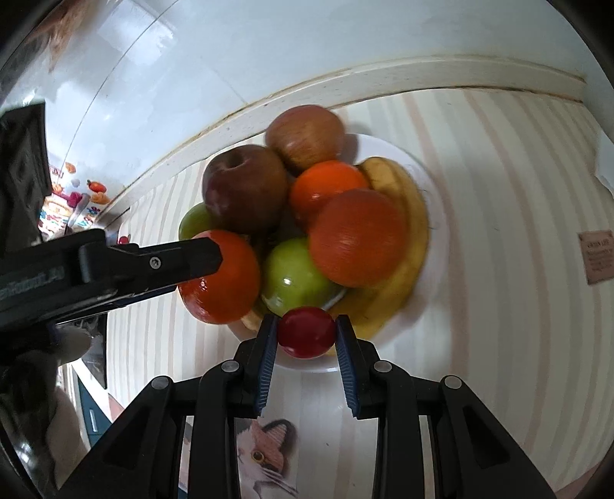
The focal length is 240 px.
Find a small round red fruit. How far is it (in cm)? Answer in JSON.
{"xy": [306, 337], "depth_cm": 10.7}
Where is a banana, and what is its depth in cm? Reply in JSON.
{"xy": [407, 269], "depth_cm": 14.1}
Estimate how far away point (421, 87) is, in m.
0.209
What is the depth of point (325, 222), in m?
0.117
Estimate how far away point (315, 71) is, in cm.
21.9
